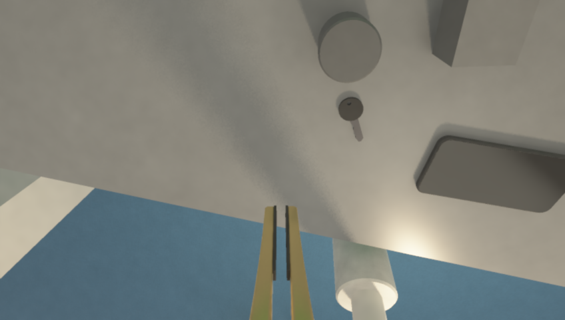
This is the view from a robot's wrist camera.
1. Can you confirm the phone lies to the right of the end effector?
Yes.
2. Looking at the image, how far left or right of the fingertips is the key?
7.2 centimeters to the right.
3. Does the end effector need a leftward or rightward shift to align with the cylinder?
Right.
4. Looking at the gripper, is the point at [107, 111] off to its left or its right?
Left.
